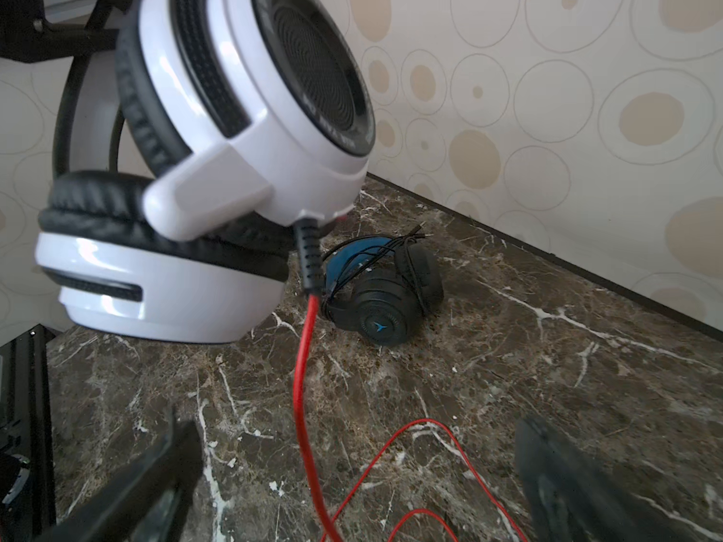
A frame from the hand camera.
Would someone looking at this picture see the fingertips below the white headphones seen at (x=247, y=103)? Yes.
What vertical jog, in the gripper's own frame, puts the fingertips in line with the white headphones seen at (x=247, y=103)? It's 8.0 cm up.
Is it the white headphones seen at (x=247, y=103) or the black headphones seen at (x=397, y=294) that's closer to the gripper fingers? Looks like the white headphones.
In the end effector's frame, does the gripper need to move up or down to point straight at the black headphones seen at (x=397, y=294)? The gripper should go down.
